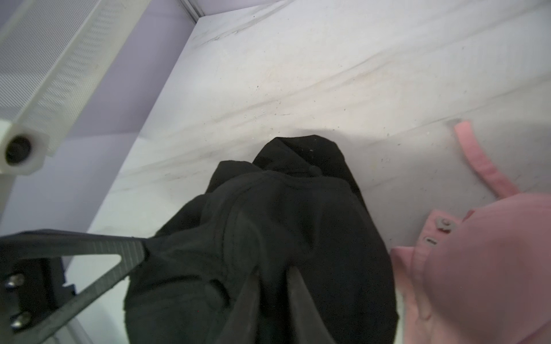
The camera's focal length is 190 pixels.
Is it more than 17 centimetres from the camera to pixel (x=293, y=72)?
Yes.

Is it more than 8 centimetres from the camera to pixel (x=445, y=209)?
Yes.

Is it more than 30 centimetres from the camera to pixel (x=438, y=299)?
No.

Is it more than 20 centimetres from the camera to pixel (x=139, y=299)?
No.

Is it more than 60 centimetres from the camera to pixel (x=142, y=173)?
No.

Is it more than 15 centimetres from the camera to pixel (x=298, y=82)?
Yes.

